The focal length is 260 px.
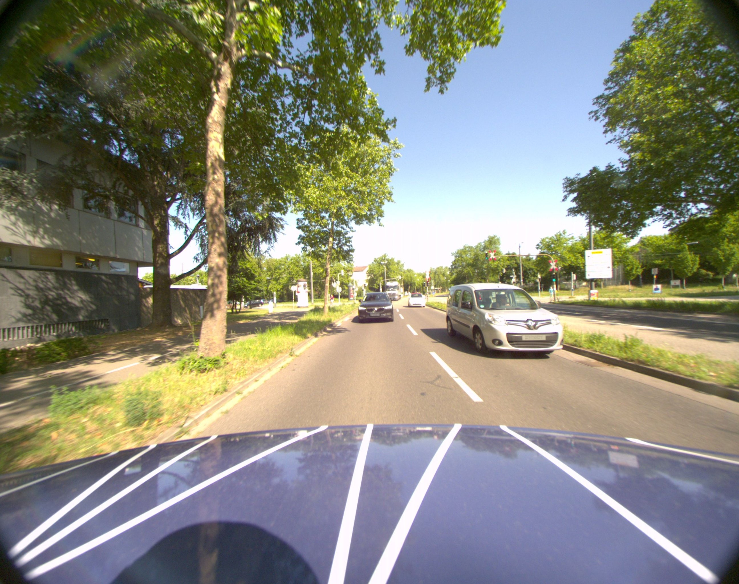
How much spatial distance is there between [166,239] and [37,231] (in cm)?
456

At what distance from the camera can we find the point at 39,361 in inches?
250

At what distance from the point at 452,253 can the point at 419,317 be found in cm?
6409

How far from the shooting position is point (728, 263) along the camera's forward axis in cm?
3338

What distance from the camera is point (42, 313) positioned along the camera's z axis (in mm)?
10351

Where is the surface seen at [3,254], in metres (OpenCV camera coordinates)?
(-13.41, -1.48, 9.46)

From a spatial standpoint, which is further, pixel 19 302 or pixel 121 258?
pixel 121 258

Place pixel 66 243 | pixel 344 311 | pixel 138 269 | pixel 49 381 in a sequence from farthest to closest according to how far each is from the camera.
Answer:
pixel 344 311 > pixel 138 269 > pixel 66 243 > pixel 49 381

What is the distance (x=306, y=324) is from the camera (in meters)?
13.0

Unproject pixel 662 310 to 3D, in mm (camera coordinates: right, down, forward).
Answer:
(17847, 978, 15896)

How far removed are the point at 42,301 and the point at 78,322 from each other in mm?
1560

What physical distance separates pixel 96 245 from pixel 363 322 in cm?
1300

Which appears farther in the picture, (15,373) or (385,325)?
(385,325)

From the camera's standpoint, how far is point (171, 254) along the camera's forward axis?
42.3 feet

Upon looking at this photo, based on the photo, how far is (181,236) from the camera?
11.6 metres

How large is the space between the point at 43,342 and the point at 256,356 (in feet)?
35.6

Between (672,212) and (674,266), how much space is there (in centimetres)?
4374

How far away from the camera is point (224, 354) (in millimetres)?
6437

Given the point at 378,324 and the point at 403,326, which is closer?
the point at 403,326

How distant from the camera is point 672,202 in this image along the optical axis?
1468cm

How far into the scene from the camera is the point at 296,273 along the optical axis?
78.5 metres

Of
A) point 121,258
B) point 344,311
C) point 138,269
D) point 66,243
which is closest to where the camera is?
point 66,243

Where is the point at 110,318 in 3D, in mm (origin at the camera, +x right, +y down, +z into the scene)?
(-12983, 1153, 12953)
